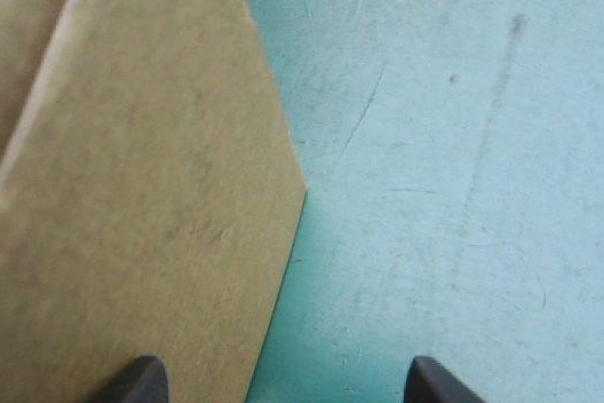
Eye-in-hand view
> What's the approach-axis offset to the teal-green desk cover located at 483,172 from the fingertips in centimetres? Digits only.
13.9
